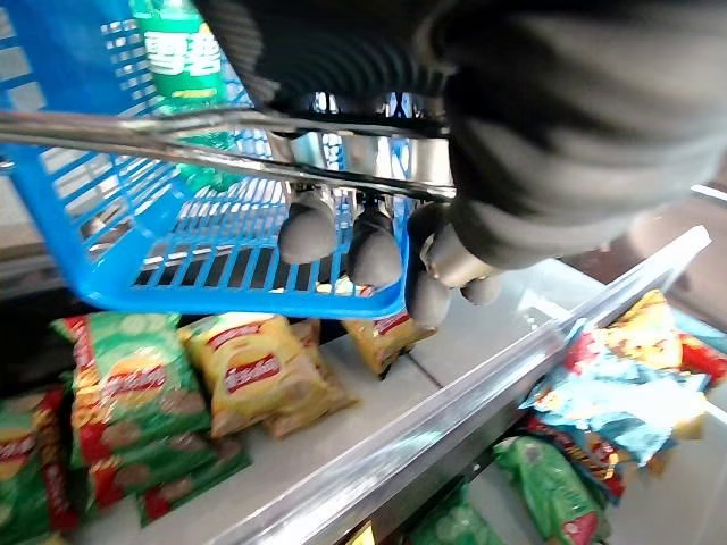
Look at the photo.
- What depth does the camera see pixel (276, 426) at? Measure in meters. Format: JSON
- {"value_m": 0.578}
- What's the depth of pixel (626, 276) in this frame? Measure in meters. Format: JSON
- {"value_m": 0.729}
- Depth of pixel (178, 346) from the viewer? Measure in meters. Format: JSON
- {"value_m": 0.509}
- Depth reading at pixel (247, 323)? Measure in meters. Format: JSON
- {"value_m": 0.573}
